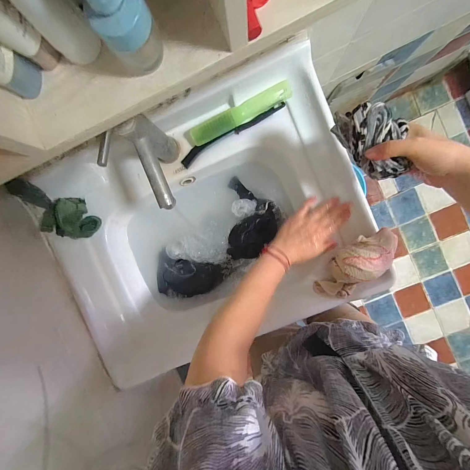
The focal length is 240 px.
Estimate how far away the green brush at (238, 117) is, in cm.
46.7
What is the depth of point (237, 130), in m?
0.469
